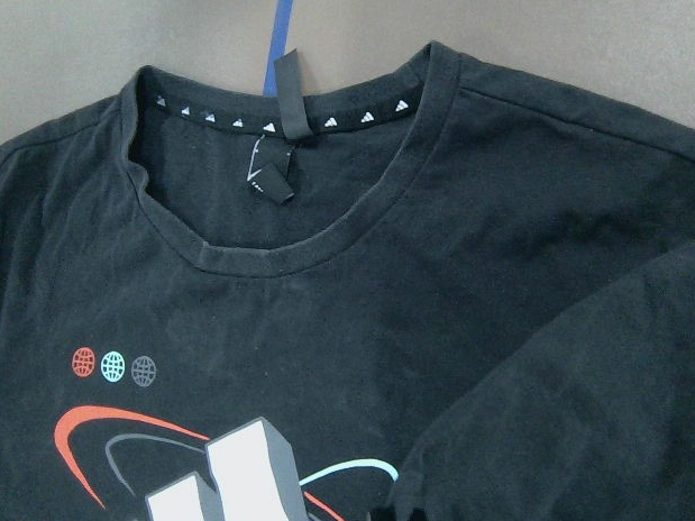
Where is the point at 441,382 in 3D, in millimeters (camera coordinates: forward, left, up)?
(245, -44, -58)

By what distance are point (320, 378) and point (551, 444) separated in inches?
4.66

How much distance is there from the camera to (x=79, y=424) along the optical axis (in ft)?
1.038

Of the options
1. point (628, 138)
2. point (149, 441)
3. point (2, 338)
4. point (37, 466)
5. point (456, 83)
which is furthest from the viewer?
point (2, 338)

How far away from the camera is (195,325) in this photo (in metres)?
0.295

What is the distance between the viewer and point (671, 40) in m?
0.232

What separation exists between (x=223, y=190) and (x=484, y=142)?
14.7 cm

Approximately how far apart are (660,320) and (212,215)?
229 mm

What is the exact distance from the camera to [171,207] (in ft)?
1.022

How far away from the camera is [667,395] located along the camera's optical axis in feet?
0.621

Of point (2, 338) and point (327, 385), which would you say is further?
point (2, 338)

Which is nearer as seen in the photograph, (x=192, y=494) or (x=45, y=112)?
(x=192, y=494)

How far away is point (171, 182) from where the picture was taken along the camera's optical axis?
1.029 feet

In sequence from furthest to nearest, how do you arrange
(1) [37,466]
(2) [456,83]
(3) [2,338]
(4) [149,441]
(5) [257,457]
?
(3) [2,338] > (1) [37,466] > (4) [149,441] > (5) [257,457] > (2) [456,83]

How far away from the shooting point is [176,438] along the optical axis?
0.960ft

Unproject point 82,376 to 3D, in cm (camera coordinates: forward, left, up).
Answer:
(31.9, 16.2, -7.1)

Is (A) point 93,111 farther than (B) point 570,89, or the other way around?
(A) point 93,111

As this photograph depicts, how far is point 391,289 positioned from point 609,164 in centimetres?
11.5

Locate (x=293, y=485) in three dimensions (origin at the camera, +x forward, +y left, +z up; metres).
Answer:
(0.265, 0.027, -0.115)

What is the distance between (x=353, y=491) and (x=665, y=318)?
160 millimetres

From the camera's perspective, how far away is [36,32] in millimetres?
375

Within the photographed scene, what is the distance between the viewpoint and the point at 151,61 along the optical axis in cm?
33.5

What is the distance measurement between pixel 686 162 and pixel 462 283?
0.356ft
